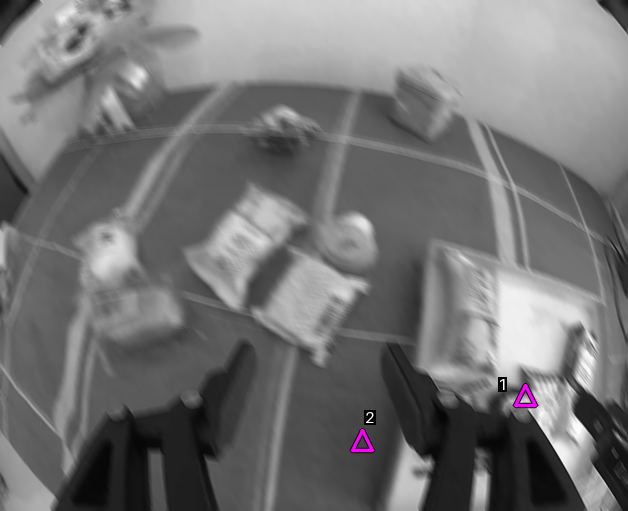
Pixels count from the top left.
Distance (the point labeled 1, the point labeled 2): 144 millimeters.
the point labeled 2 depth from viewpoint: 158 millimeters.
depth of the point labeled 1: 143 millimeters.
